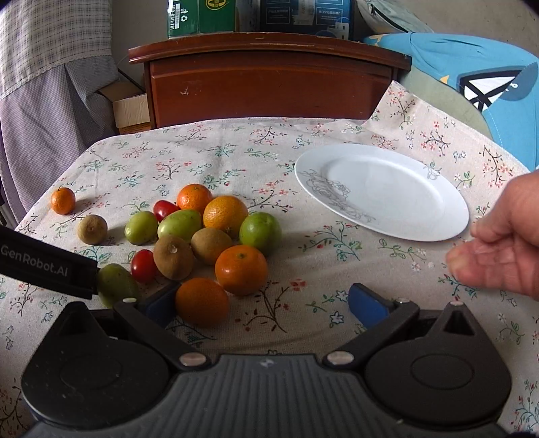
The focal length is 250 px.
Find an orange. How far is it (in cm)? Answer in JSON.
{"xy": [240, 267], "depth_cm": 14.5}
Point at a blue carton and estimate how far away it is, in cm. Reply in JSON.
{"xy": [315, 17], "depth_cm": 44.4}
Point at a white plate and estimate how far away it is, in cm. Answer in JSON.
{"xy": [386, 192], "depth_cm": 25.0}
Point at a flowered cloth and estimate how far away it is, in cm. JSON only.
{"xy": [300, 312], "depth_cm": 14.5}
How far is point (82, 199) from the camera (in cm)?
24.5
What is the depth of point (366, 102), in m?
0.40
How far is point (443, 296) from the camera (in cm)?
14.6
